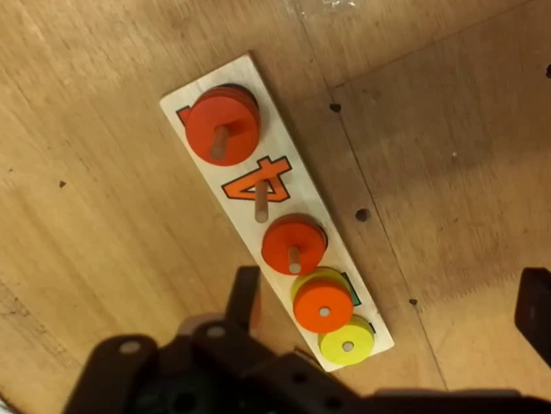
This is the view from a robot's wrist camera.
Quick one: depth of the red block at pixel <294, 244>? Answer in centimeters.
Roughly 27.8cm.

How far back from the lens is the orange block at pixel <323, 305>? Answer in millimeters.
285mm.

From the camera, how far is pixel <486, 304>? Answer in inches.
Around 12.8in.

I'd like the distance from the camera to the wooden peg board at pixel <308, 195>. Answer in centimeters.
I'd say 27.9cm.

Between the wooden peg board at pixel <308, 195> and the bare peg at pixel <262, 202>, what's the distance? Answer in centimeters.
roughly 3.0cm

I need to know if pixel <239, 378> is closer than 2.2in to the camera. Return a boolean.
false

